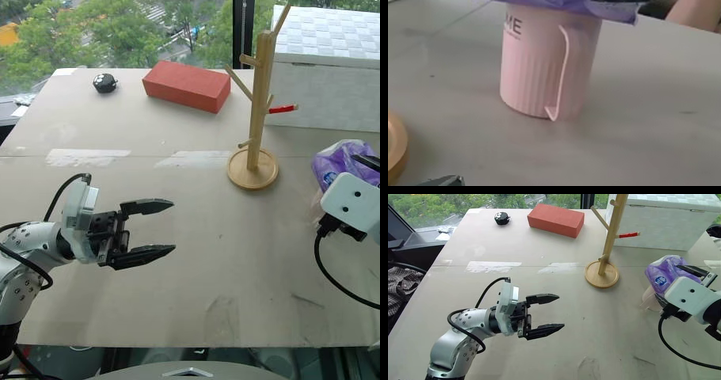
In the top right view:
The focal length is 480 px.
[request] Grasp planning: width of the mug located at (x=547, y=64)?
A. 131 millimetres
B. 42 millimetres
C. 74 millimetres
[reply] C
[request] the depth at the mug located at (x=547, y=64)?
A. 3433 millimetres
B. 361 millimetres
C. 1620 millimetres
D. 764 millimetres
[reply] B
